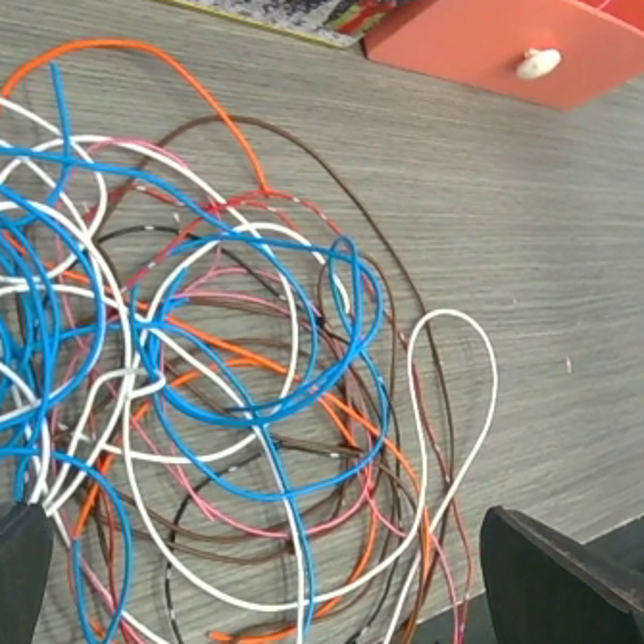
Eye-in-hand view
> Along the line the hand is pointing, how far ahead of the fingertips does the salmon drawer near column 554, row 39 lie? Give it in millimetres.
300 millimetres.
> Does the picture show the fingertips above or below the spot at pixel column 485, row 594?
Above.
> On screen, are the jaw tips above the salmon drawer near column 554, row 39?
No.
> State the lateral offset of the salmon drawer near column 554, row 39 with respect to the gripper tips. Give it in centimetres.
Right: 14.0 centimetres.
